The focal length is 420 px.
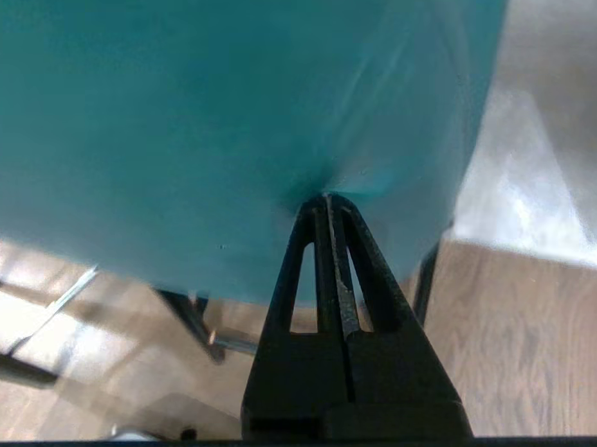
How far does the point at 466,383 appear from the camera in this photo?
70.6 cm

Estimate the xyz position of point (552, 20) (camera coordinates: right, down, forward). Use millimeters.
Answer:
(648, -517, 1061)

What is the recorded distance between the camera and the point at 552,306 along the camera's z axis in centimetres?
73.4

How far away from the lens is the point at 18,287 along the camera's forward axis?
1035 mm

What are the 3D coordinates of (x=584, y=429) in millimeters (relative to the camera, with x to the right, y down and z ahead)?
(440, 318, 638)

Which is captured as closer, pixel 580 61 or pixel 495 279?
pixel 495 279

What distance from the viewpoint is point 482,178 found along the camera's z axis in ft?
2.918

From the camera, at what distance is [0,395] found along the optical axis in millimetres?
902

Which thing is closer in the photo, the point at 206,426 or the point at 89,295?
the point at 206,426

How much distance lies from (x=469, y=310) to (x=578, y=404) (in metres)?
0.210

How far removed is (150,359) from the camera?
34.00 inches

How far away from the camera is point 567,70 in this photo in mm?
975

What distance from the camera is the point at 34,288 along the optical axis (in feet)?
3.357

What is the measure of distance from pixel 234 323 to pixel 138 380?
22.9 centimetres

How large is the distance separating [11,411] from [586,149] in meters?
1.343

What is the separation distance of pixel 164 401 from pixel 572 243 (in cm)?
84.1

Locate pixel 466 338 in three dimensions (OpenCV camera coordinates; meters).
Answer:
(0.300, 0.206, 0.741)

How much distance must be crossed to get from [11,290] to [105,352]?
1.172 ft

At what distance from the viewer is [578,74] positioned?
0.964 m

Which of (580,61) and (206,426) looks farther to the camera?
(580,61)

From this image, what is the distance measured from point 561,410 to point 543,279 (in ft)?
0.730
